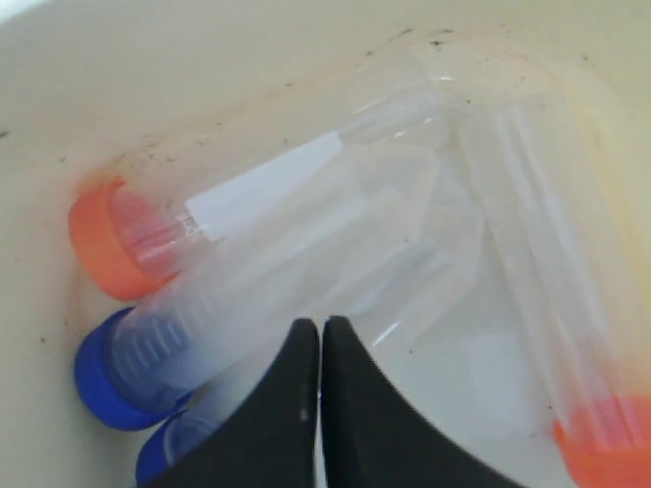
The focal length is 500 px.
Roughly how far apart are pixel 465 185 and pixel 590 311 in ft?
0.152

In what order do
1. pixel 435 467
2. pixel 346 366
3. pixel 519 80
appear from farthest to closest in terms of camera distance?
pixel 519 80
pixel 346 366
pixel 435 467

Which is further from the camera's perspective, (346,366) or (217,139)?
(217,139)

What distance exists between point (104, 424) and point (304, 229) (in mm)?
84

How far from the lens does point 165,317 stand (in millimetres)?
144

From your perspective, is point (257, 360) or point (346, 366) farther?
point (257, 360)

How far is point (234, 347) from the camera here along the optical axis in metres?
0.145

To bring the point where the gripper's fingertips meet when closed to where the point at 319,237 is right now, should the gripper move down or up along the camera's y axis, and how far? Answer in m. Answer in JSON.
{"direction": "up", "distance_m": 0.028}

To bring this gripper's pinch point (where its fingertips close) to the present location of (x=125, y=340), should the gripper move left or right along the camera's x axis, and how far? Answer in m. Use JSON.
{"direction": "left", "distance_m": 0.054}

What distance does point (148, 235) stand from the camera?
14.1cm

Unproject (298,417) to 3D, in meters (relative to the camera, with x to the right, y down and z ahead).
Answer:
(-0.004, 0.029, 0.076)

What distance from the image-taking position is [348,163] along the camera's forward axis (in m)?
0.138

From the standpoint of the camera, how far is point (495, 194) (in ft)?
0.444

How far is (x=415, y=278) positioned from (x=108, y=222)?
0.279 feet

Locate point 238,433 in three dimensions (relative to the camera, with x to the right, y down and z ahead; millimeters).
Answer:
(-12, 30, 72)

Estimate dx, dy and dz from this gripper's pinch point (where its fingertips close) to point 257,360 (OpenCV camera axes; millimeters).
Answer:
(-19, 8, 27)

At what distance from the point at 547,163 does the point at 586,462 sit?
0.265 feet

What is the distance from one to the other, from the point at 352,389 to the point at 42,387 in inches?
3.65

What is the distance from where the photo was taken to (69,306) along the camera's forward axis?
144 millimetres

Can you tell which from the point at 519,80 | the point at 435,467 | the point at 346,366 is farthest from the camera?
the point at 519,80

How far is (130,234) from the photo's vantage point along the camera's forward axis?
13.9 cm

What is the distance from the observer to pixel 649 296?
131mm

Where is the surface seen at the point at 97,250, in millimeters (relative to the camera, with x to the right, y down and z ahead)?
(-61, 7, 136)

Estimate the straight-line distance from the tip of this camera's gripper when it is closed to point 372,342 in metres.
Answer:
0.027

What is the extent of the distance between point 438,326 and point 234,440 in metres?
0.084

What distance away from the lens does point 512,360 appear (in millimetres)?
140

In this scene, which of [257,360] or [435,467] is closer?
[435,467]
